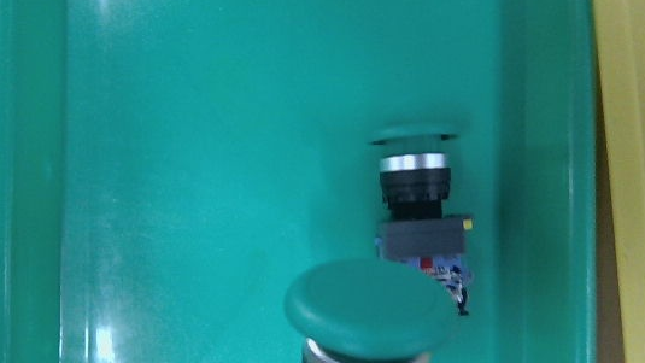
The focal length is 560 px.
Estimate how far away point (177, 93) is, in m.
0.255
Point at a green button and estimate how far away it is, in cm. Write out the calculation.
Pixel: (363, 308)
Opposite edges: (286, 309), (453, 309)
Span in the image = 453 - 286 = 167 px
Actual span ≈ 3.7 cm
Depth = focal length × actual span / span in the image = 560 × 3.7 / 167 = 12.4 cm
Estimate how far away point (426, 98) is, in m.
0.254
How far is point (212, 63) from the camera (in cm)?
25.5
